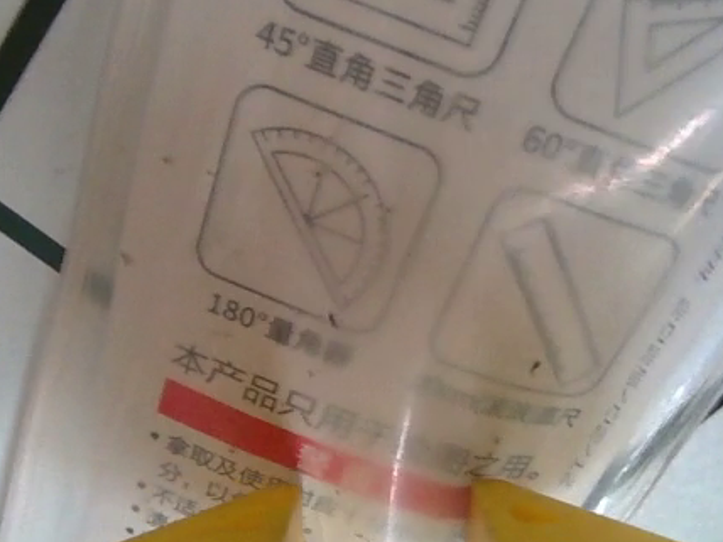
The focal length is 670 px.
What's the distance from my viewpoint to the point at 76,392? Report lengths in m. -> 0.100
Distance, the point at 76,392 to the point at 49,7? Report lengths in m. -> 0.054
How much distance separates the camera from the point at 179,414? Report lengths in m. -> 0.092
